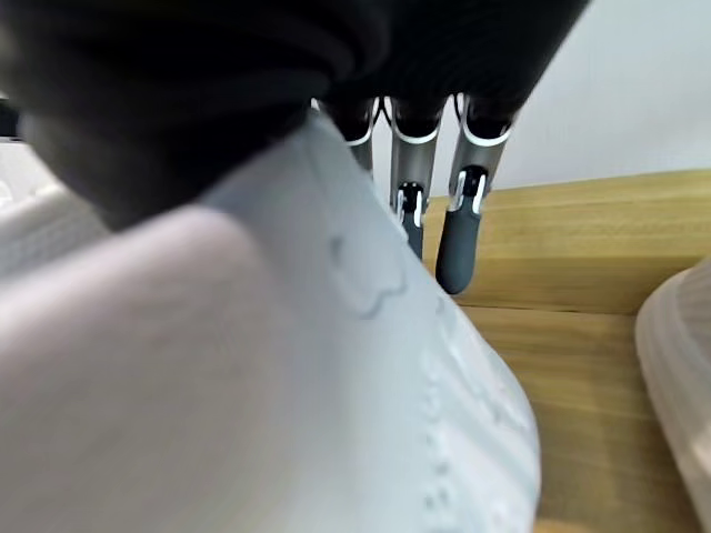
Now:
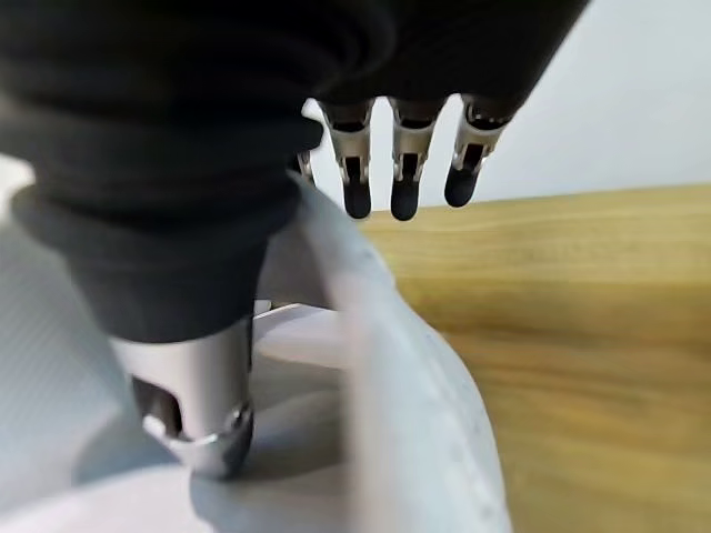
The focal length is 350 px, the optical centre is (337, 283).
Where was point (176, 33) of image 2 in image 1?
on the gripper
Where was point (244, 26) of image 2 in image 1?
on the gripper
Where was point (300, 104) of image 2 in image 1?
on the gripper
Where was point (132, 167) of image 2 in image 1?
on the gripper
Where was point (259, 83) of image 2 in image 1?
on the gripper
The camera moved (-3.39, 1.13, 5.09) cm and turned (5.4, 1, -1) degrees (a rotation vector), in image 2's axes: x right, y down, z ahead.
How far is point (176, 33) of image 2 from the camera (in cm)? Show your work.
In image 1: it moves with the camera, so can't triangulate
Estimated depth ~ 3.9 cm
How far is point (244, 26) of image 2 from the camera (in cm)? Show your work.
In image 1: it moves with the camera, so can't triangulate
Estimated depth ~ 4.2 cm
